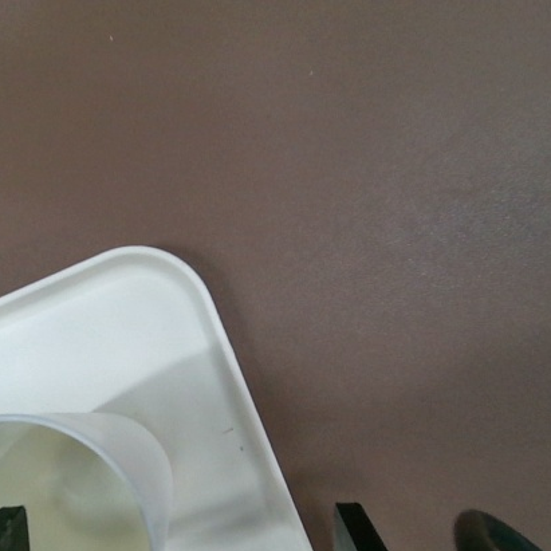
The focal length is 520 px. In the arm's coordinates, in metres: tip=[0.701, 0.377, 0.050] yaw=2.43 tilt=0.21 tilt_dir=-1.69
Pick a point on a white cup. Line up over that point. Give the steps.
White cup: at (91, 479)
Going straight down, the gripper lands at: (202, 475)
Offset right in the picture ≈ -0.046 m
Offset up in the picture ≈ -0.002 m
Picture right, in the arm's axes = (cos(yaw), sin(yaw)) = (cos(2.43), sin(2.43)) = (-0.757, 0.653)
Picture up, in the arm's axes = (-sin(yaw), cos(yaw)) = (-0.653, -0.757)
Move = offset right × picture right + offset up × picture up = -0.046 × (-0.757, 0.653) + (-0.002) × (-0.653, -0.757) = (0.036, -0.029) m
New position = tip + move = (0.701, 0.377) + (0.036, -0.029) = (0.737, 0.348) m
Length of the move = √(0.036² + (-0.029)²) = 0.046 m
Lined up already (within 0.02 m)? 0.046 ≥ 0.02, so no
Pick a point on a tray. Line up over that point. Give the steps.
Tray: at (121, 334)
Going straight down, the gripper lands at: (202, 475)
Offset right in the picture ≈ -0.033 m
Offset up in the picture ≈ 0.058 m
Picture right, in the arm's axes = (cos(yaw), sin(yaw)) = (cos(2.43), sin(2.43)) = (-0.757, 0.653)
Picture up, in the arm's axes = (-sin(yaw), cos(yaw)) = (-0.653, -0.757)
Move = offset right × picture right + offset up × picture up = -0.033 × (-0.757, 0.653) + 0.058 × (-0.653, -0.757) = (-0.013, -0.065) m
New position = tip + move = (0.701, 0.377) + (-0.013, -0.065) = (0.688, 0.312) m
Length of the move = √((-0.013)² + (-0.065)²) = 0.066 m
Lined up already (within 0.02 m)? 0.066 ≥ 0.02, so no
